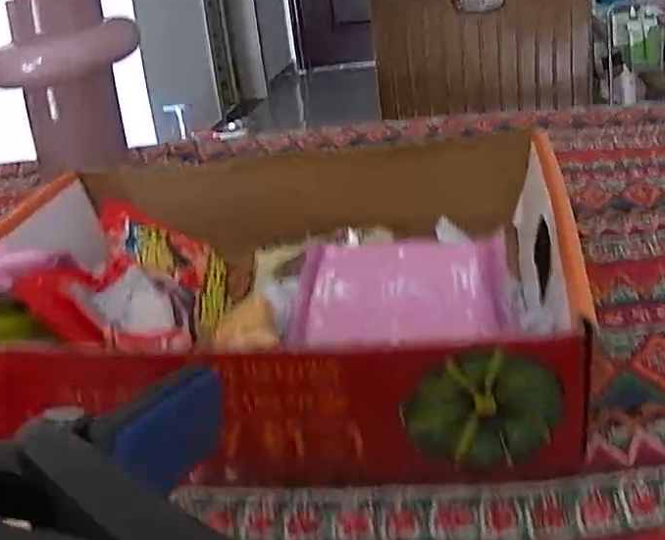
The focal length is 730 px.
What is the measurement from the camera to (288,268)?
45.2 centimetres

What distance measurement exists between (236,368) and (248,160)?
0.774 feet

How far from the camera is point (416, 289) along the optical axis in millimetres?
278

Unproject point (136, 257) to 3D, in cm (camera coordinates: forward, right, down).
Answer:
(38.0, -10.5, -0.5)

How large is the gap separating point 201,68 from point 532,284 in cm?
331.5

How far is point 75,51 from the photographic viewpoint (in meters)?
0.575

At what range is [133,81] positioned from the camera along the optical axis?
9.504 feet

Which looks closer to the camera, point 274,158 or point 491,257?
point 491,257

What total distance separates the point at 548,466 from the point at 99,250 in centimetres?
35.6

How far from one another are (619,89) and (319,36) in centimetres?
318.9

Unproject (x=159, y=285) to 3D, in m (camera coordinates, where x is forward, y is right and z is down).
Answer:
(0.363, -0.088, 0.009)

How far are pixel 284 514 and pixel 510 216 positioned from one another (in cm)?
25.8

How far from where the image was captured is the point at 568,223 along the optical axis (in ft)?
0.986

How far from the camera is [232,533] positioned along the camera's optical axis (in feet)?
0.884

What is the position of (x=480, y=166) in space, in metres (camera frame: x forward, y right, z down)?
(0.441, 0.091, -0.064)

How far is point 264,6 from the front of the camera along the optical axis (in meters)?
4.204

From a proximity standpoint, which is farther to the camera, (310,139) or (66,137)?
(310,139)

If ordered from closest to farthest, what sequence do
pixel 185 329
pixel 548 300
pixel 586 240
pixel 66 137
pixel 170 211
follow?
pixel 548 300 → pixel 185 329 → pixel 586 240 → pixel 170 211 → pixel 66 137

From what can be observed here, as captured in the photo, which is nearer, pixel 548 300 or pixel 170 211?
pixel 548 300

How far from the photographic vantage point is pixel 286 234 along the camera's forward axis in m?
0.490

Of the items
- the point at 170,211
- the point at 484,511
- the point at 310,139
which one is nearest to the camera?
the point at 484,511

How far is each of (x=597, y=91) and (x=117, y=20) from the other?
88.4cm

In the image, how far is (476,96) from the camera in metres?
1.236
